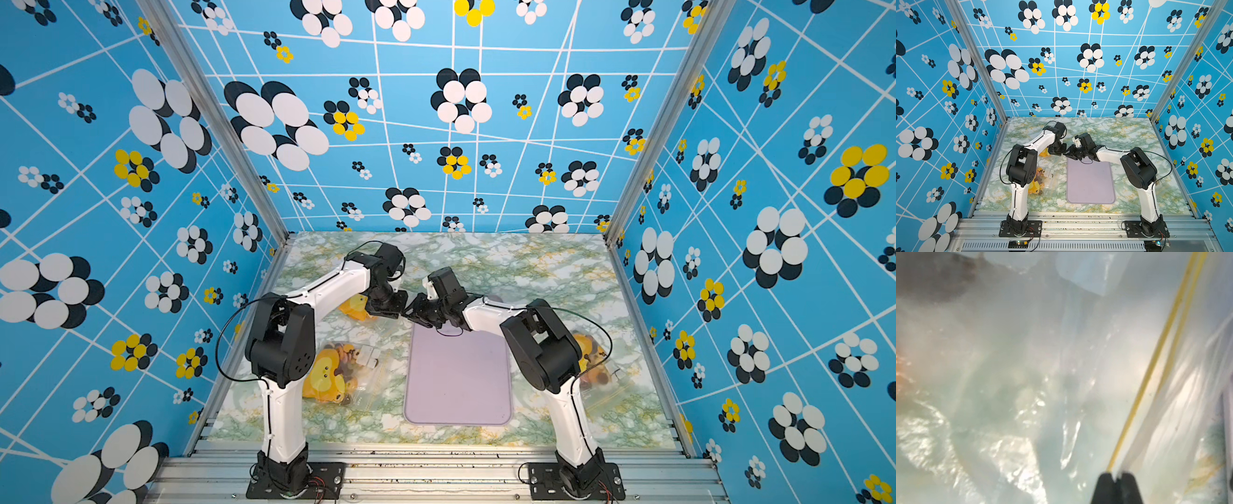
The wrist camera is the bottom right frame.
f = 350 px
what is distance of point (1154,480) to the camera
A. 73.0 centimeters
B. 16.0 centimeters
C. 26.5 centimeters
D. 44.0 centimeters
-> B. 16.0 centimeters
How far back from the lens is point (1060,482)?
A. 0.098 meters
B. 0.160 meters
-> B. 0.160 meters
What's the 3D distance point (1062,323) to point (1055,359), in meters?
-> 0.013 meters.
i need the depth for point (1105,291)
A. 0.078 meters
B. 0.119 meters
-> B. 0.119 meters
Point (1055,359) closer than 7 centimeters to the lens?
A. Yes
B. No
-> B. No
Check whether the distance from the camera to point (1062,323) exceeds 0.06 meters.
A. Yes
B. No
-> A. Yes
